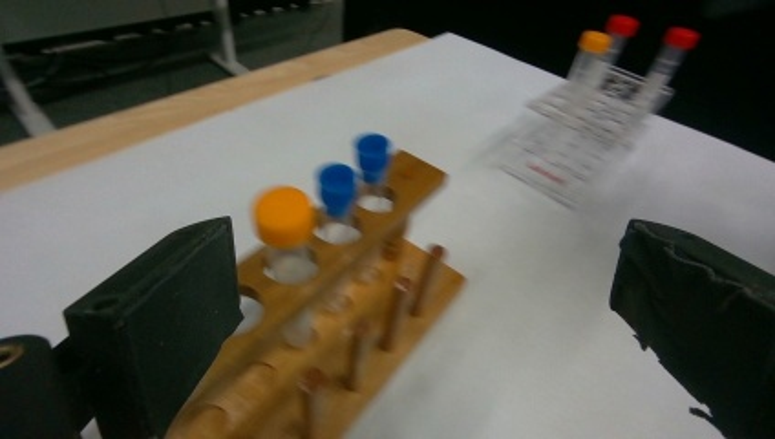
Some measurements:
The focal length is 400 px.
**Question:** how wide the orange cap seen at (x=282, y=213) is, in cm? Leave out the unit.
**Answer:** 2.1

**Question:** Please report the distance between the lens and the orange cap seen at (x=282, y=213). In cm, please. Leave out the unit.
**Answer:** 13.6

